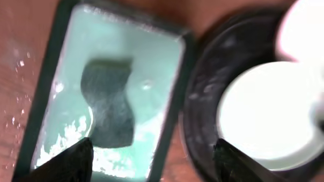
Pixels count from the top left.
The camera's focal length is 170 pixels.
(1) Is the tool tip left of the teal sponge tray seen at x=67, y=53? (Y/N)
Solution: N
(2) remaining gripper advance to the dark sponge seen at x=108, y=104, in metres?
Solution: 0.149 m
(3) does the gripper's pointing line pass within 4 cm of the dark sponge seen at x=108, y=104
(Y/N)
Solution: N
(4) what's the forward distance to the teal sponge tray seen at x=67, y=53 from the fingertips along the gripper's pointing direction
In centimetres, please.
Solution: 16.7 cm
